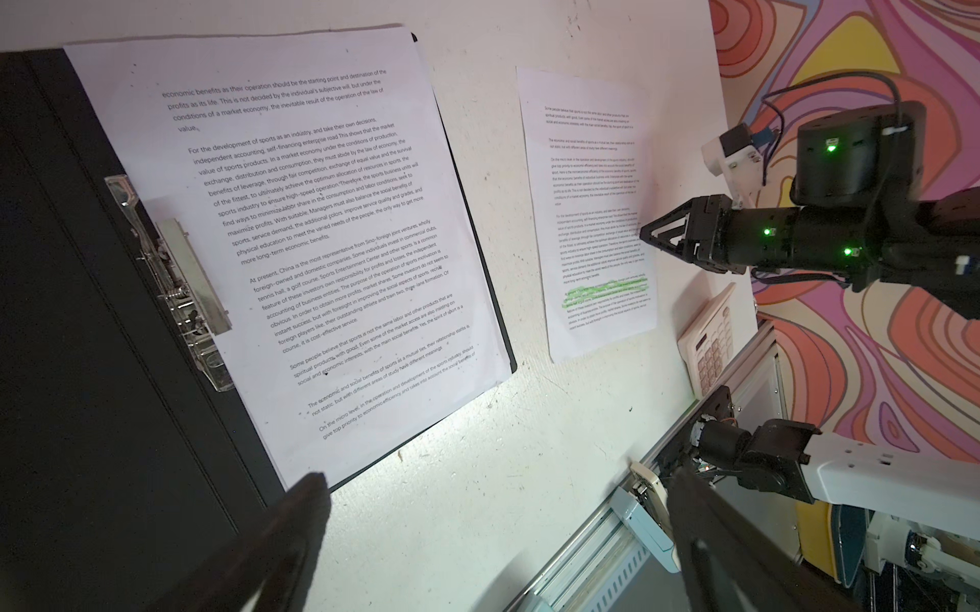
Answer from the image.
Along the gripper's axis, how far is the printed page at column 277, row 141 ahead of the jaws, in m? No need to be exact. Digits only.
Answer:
0.21
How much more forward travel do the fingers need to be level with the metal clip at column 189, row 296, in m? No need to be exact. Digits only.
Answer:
0.14
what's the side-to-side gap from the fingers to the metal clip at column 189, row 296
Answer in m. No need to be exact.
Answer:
0.20 left
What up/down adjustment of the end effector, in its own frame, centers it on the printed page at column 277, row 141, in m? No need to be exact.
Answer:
0.07 up
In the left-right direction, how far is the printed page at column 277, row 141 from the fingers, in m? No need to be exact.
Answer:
0.15 left
